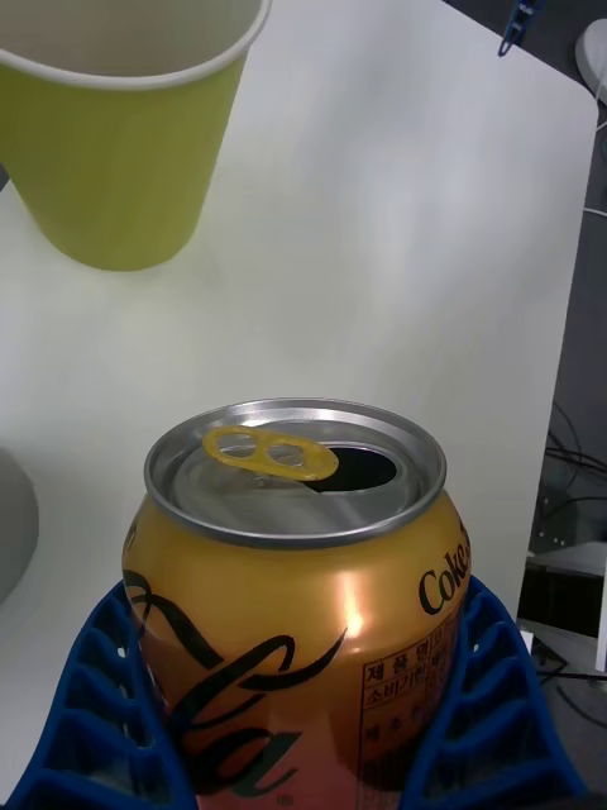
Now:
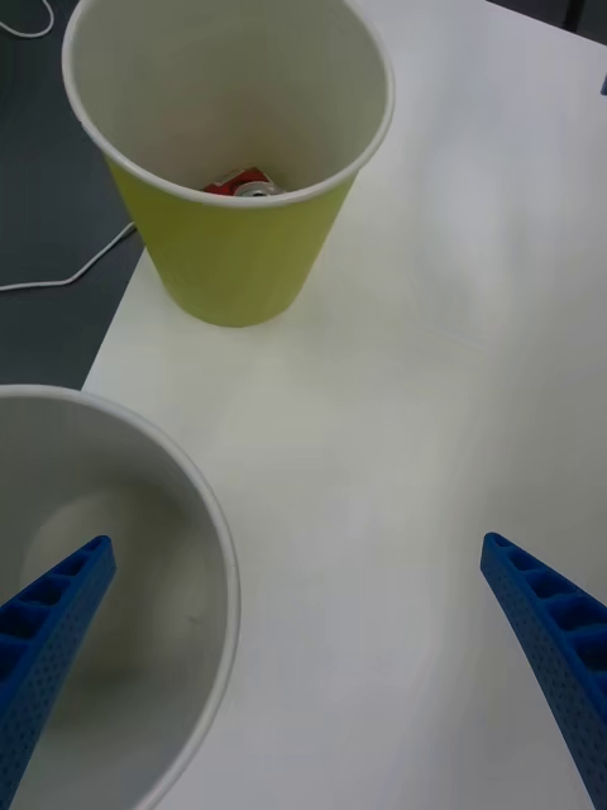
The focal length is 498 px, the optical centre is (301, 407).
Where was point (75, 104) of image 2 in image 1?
out of view
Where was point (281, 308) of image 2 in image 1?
[165, 257]
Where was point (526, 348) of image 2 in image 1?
[424, 335]
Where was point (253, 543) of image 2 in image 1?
[100, 508]
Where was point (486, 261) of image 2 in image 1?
[394, 243]
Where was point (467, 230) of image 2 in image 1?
[378, 210]
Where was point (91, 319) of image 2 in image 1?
out of view
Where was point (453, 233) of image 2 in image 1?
[363, 210]
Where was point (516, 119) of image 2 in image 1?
[441, 110]
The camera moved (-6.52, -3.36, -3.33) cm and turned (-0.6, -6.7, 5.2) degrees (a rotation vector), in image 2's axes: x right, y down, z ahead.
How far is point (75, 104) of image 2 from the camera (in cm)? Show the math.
Match in image 1: out of view, so can't triangulate
Estimated depth: about 27.8 cm
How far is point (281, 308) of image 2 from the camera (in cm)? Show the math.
Match in image 1: (165, 257)
Lens distortion: small
Corrected for the turn = (165, 257) rotated by (0.6, 6.7, -5.2) degrees = (213, 265)
Parallax in x = 213 - 281 = -68 px
Pixels from centre = 213 - 301 = -88 px
Depth = (focal length * move right - pixels from centre * move ahead) / parallax = (498 * (-6.52) - (-88) * (-3.33)) / (-68) = (-3246.96 - 293.04) / (-68) = -3540 / (-68) = 52.1 cm
